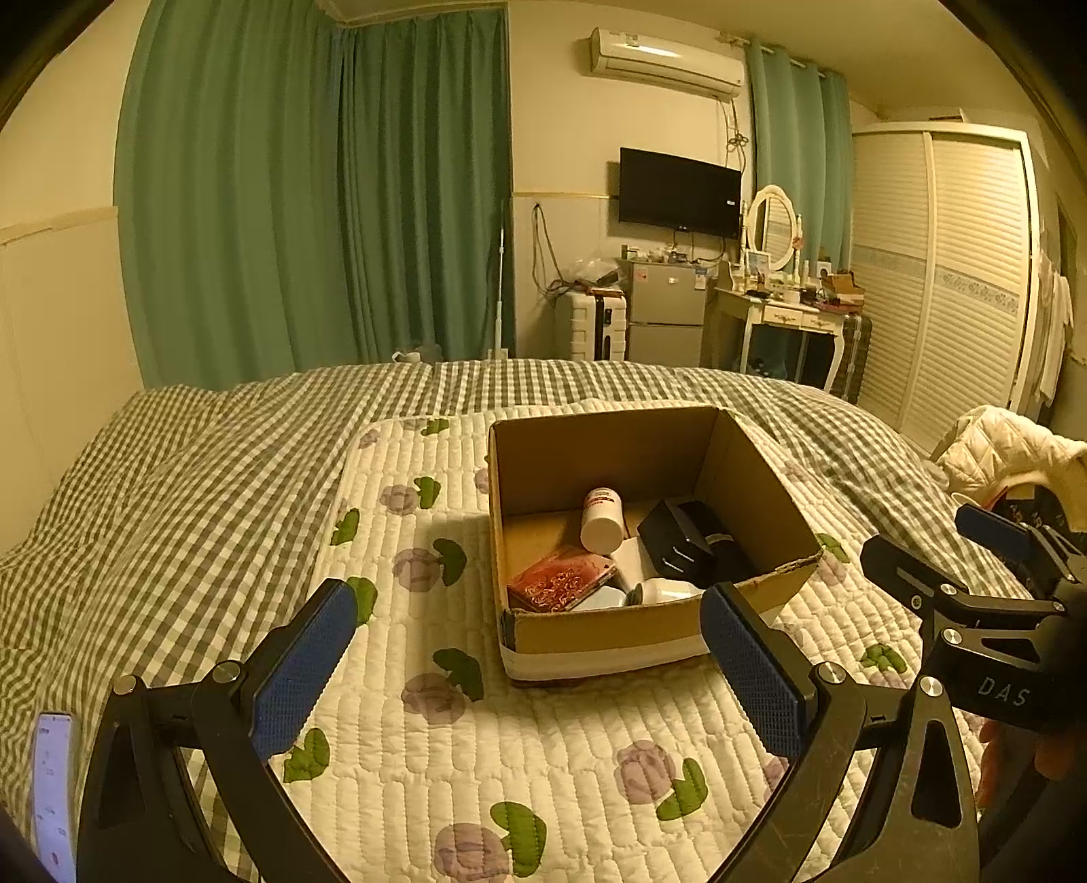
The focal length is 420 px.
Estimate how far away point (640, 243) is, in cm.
199.3
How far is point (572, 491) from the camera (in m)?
0.401
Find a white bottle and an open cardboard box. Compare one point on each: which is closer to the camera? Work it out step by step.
White bottle: at (602, 521), depth: about 33.2 cm
Open cardboard box: at (598, 639), depth: about 22.1 cm
Comparison: 22.1 < 33.2
Answer: open cardboard box
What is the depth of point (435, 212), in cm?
191.5
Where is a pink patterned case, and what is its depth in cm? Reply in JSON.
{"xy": [562, 578], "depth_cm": 32.0}
